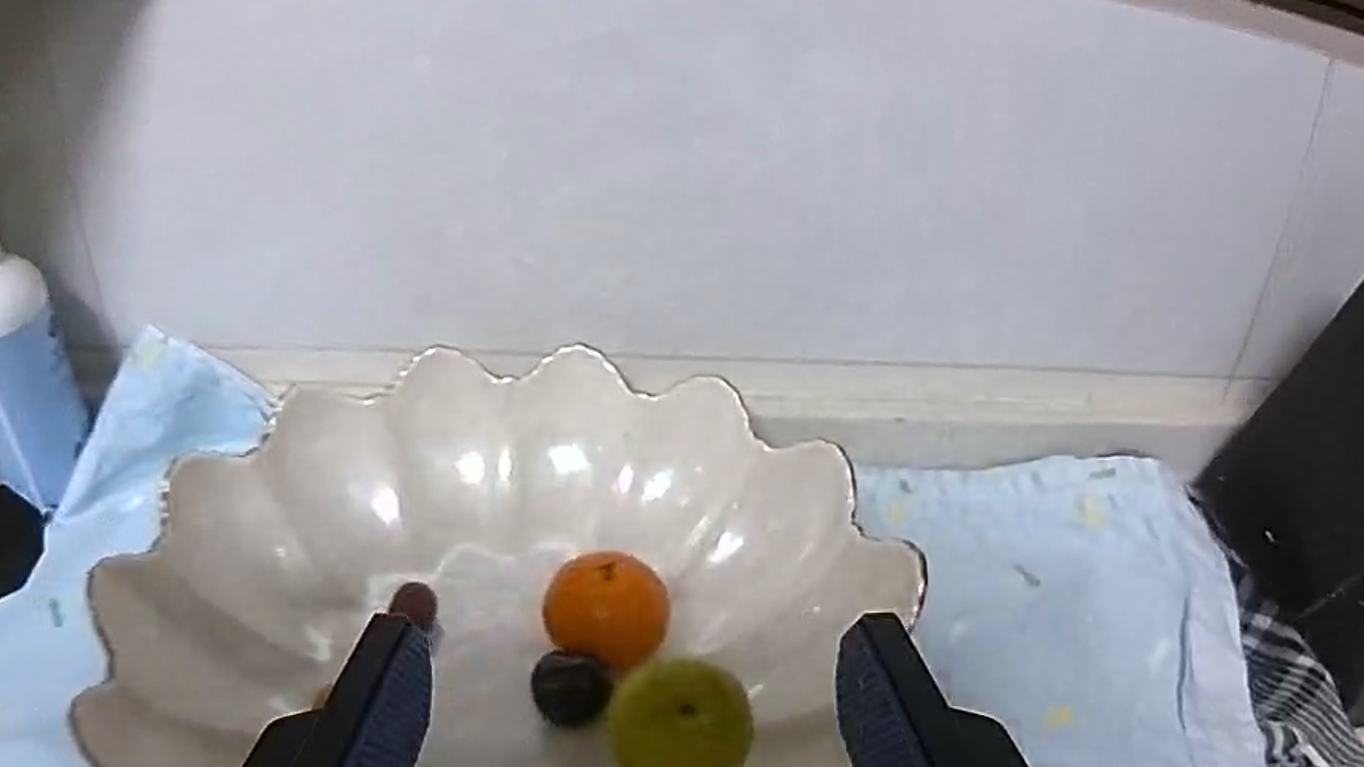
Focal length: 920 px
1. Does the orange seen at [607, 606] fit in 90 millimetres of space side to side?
Yes.
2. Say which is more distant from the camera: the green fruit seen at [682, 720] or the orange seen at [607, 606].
The orange is further.
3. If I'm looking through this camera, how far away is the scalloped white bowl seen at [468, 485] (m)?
The camera is 0.392 metres from the scalloped white bowl seen at [468, 485].
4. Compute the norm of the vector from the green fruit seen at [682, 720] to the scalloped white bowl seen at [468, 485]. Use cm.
That's roughly 16.1 centimetres.
